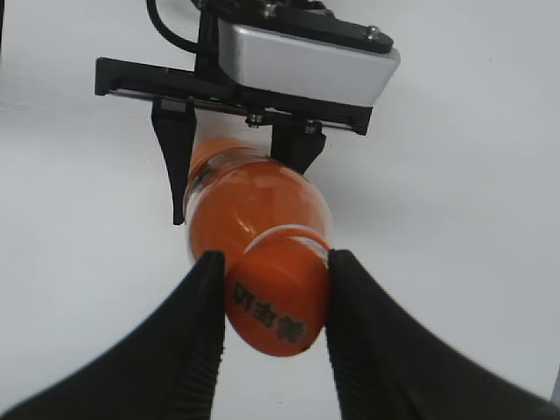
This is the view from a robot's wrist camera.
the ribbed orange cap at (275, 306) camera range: 0.10 m
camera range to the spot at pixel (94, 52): 0.31 m
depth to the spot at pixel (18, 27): 0.30 m
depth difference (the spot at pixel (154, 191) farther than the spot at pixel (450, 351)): 0.26 m
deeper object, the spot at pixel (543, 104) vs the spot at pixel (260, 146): The spot at pixel (543, 104)
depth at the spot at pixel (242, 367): 0.37 m
